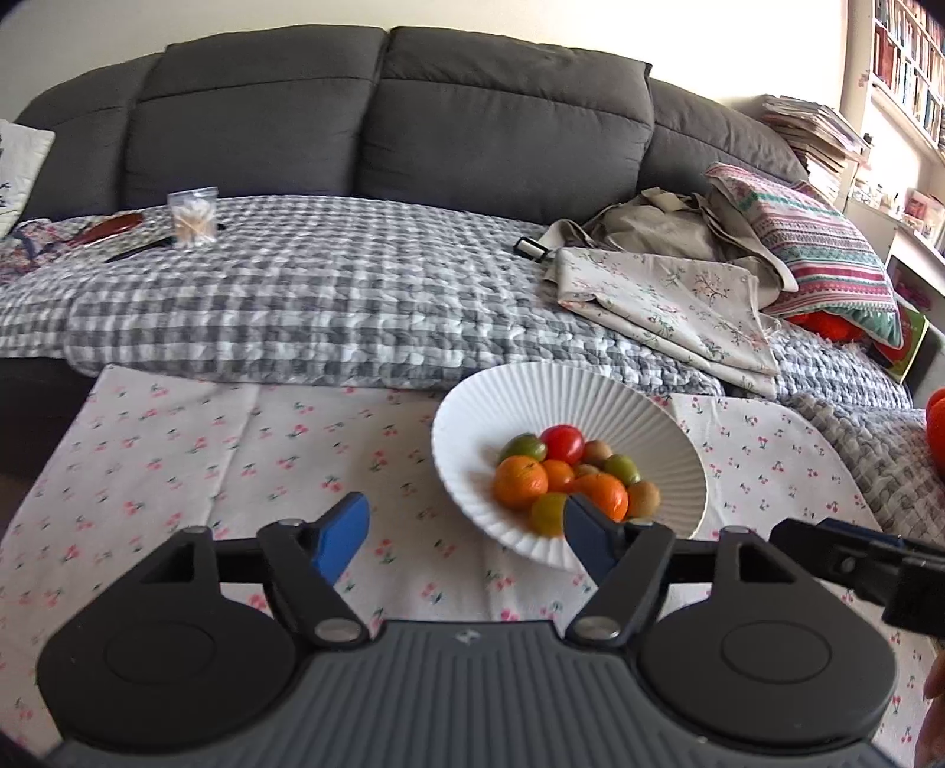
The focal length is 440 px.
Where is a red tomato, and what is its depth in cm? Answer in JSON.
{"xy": [566, 441], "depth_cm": 33.2}
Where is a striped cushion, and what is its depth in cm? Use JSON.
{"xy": [789, 214], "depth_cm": 56.3}
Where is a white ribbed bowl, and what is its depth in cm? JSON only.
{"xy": [500, 403], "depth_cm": 37.0}
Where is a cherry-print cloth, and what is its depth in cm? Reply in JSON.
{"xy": [159, 454], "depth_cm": 29.6}
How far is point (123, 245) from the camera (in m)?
0.54
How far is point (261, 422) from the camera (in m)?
0.35
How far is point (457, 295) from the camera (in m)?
0.46
